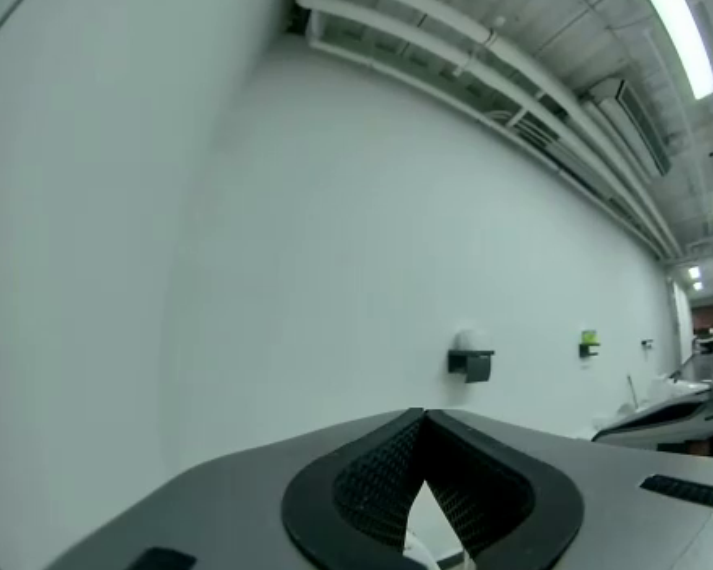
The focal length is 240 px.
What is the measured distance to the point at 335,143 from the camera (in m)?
0.981

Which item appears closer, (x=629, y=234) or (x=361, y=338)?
(x=361, y=338)

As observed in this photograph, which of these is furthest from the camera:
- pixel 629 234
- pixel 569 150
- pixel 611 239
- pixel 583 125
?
pixel 629 234

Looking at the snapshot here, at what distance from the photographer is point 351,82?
3.535 ft

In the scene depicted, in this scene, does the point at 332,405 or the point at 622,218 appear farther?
the point at 622,218

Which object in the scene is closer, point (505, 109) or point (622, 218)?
point (505, 109)

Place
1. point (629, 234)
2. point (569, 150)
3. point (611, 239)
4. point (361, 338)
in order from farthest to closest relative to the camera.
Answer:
point (629, 234) → point (611, 239) → point (569, 150) → point (361, 338)

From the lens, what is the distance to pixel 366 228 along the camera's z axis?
949mm

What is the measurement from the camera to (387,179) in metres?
1.018

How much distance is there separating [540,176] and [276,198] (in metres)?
1.770

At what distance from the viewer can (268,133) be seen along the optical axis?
0.910 metres

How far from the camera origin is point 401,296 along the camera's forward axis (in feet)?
3.065

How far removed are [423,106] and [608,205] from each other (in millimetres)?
2279

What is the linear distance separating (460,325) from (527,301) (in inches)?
19.80

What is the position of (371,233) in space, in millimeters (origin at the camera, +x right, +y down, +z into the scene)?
(53, -203, 951)

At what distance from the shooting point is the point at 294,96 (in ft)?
3.193

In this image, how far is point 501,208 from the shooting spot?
3.906 feet

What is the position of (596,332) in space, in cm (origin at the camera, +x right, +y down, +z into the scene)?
(181.7, 37.3, 129.9)

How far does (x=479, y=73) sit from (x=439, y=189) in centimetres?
71.5

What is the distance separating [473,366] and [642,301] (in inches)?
124.23

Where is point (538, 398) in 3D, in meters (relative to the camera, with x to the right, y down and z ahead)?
(0.959, 0.638, 1.022)

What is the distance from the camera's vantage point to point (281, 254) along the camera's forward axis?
0.848 meters

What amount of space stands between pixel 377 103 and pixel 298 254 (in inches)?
34.98
